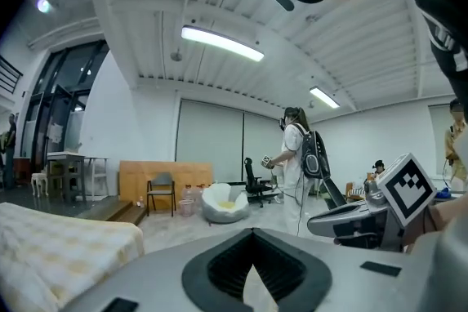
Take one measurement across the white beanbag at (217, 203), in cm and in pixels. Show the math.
Real size ≈ 78.7 cm
Edges: (201, 205), (247, 200)
Apparent size = √((247 - 201)² + (205 - 200)²) = 46 px
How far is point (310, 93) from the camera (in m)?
2.768
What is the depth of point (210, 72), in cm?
215.8
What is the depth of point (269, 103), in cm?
352.9
